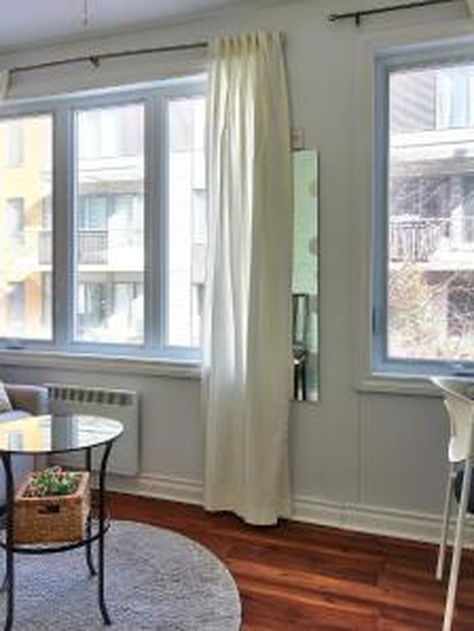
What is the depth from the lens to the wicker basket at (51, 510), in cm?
196.8
